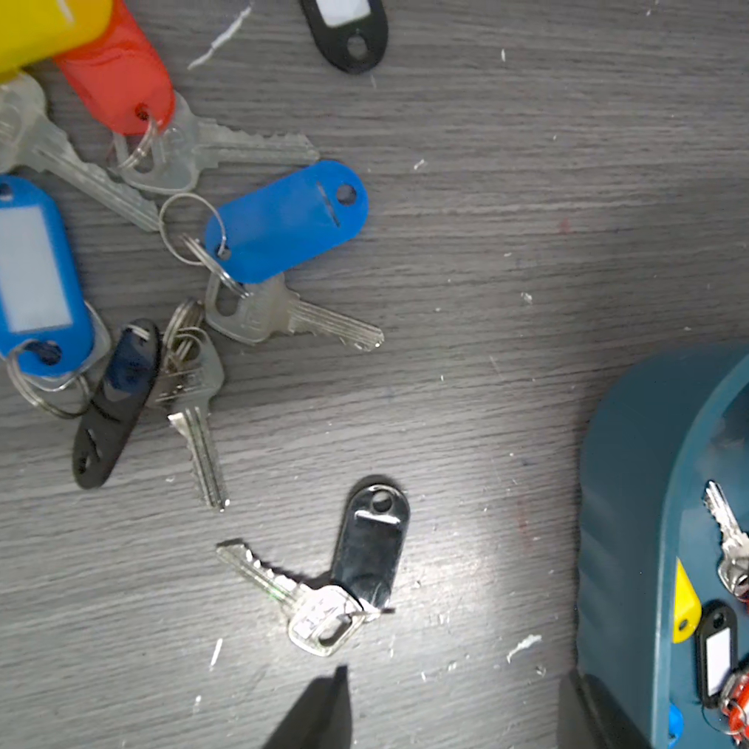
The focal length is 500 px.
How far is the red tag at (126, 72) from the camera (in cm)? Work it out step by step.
Actual size: about 2.2 cm
Endpoints: (83, 102), (156, 52)
Apparent size = sqrt((156 - 83)^2 + (102 - 52)^2) = 88 px
Distance from the camera = focal length * actual size / apparent size = 500 * 2.2 / 88 = 12.5 cm
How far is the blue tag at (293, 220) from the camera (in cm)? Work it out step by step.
Actual size: about 4.3 cm
Endpoints: (229, 250), (363, 188)
Apparent size = sqrt((363 - 229)^2 + (250 - 188)^2) = 148 px
Distance from the camera = focal length * actual size / apparent size = 500 * 4.3 / 148 = 14.5 cm
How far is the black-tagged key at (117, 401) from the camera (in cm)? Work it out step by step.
Actual size: about 4.8 cm
Endpoints: (78, 485), (155, 324)
Apparent size = sqrt((155 - 78)^2 + (485 - 324)^2) = 178 px
Distance from the camera = focal length * actual size / apparent size = 500 * 4.8 / 178 = 13.5 cm
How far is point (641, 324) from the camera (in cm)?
18.7
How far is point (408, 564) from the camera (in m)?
0.18
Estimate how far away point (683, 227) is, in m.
0.18
